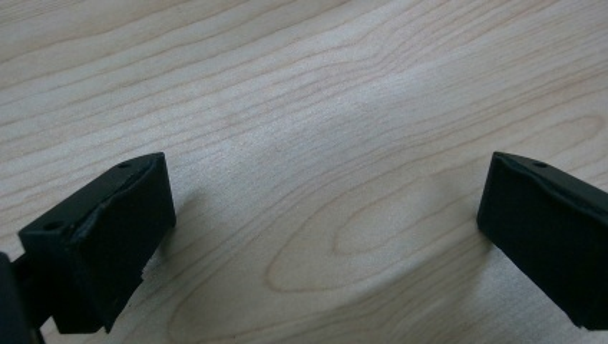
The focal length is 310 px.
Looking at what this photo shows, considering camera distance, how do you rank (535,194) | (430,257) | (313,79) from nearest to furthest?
(535,194), (430,257), (313,79)

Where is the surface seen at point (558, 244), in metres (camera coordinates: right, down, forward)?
(0.054, 0.015, 0.064)

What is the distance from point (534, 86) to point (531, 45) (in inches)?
0.77

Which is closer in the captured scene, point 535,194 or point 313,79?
point 535,194

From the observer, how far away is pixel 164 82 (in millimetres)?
110

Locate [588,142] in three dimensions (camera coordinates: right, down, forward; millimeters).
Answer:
(98, -10, 106)

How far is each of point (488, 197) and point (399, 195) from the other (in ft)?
0.081

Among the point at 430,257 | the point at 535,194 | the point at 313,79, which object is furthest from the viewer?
the point at 313,79

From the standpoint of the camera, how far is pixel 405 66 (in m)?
0.115

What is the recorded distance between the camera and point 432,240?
0.306 ft

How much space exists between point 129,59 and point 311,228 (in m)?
0.091

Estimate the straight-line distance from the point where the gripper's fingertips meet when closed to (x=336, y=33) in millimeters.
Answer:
61

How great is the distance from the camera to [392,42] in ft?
0.390

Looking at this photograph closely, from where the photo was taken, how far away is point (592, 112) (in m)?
0.110

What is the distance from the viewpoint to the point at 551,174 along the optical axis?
69 mm

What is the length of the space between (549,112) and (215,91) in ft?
0.391

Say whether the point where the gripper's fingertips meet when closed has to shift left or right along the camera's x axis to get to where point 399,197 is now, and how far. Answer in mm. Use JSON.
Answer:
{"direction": "right", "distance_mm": 20}

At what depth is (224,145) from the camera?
10.2 cm

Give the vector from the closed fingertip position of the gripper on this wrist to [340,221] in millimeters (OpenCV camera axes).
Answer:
(1, 9, -18)

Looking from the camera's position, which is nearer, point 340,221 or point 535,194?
point 535,194

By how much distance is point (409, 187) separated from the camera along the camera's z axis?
9.9 centimetres

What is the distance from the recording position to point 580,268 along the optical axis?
0.198 feet

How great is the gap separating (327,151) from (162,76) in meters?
0.065

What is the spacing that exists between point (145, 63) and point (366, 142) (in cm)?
8.5

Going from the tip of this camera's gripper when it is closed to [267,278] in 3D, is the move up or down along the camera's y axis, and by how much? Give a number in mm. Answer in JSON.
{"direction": "down", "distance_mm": 24}

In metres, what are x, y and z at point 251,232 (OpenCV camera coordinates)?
(-0.015, 0.018, 0.093)

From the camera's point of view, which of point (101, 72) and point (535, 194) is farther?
point (101, 72)
